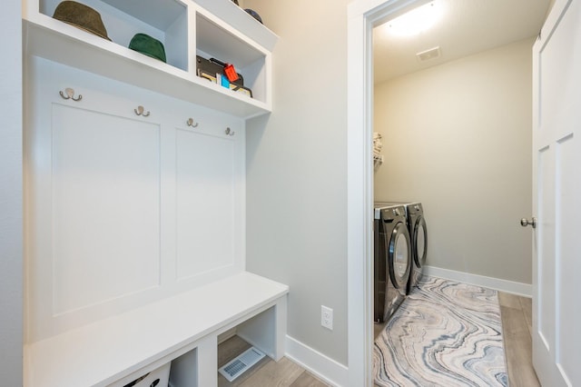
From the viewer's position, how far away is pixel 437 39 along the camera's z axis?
231cm

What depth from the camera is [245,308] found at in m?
1.31

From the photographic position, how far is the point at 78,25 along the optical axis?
0.88m

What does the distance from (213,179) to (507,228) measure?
294 cm

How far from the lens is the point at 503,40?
7.65 ft

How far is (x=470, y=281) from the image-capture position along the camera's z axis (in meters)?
2.68

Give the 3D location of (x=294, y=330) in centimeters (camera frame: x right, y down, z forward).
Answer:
(3, 88, 154)

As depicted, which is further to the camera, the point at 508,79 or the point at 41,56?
the point at 508,79

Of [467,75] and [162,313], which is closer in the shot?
[162,313]

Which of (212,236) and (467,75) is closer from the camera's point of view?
(212,236)

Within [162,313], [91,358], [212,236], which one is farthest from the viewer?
[212,236]

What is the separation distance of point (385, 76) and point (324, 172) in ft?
7.96

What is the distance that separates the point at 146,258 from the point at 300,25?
5.42 ft

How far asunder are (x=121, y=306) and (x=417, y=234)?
2.51 metres

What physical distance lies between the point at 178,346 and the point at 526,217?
3.18 m

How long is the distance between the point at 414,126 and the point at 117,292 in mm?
3290

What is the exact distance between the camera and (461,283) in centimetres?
270

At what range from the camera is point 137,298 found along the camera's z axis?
4.29 ft

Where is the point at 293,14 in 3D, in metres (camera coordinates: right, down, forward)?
(0.02, -1.12, 1.49)

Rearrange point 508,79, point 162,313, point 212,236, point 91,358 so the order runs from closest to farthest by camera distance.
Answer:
1. point 91,358
2. point 162,313
3. point 212,236
4. point 508,79

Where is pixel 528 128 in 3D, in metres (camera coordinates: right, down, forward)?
(2.33, -0.63, 2.32)

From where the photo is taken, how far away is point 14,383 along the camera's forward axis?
2.18 ft

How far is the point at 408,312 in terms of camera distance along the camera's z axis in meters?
2.09
